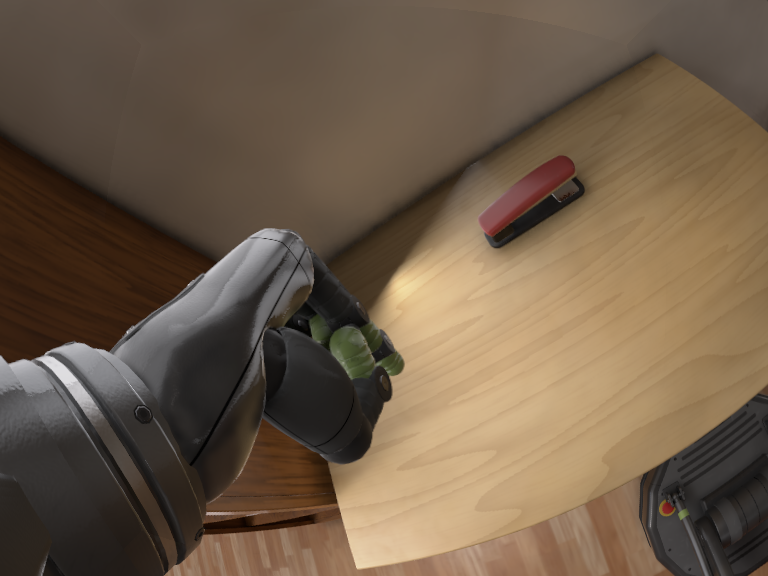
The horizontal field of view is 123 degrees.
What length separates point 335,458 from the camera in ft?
0.38

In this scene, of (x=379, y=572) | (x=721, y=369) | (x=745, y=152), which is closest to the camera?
(x=721, y=369)

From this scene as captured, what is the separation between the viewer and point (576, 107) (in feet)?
1.48

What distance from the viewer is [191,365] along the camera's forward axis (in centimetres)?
7.0

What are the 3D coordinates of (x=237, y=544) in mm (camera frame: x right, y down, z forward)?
(-808, 1415, 1513)

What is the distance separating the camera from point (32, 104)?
0.23 m

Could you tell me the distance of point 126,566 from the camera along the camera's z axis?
0.112 feet

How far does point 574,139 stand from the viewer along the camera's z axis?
43.5 centimetres

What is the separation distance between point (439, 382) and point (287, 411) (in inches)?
13.63

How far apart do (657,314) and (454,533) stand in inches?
12.84

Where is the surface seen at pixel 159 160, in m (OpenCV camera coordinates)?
(-0.281, -0.160, 0.370)

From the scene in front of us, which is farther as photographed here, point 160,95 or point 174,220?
point 174,220

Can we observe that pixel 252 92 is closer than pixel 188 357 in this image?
No

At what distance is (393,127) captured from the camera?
0.44 metres

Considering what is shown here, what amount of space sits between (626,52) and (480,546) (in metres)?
1.39

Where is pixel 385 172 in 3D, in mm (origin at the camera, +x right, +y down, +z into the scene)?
(2, -165, 497)

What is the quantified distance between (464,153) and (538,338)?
294mm

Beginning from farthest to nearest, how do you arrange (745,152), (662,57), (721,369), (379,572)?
(379,572), (662,57), (745,152), (721,369)

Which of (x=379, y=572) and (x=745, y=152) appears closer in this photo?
(x=745, y=152)

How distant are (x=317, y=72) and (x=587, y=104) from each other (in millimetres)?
401

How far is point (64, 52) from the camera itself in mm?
214

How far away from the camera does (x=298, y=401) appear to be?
0.10 meters

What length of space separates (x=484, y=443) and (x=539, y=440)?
0.06 metres
